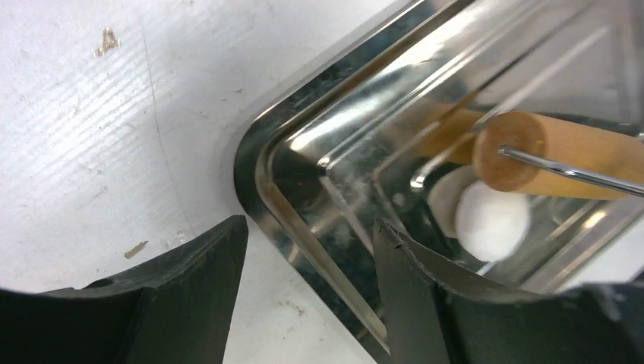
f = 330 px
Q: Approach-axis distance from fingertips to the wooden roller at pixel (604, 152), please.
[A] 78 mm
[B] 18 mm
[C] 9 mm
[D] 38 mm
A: [D] 38 mm
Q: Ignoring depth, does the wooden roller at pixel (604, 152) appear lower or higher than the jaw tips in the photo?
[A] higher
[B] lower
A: [A] higher
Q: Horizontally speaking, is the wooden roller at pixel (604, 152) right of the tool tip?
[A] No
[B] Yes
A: [B] Yes
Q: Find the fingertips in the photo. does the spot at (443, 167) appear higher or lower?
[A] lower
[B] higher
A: [B] higher
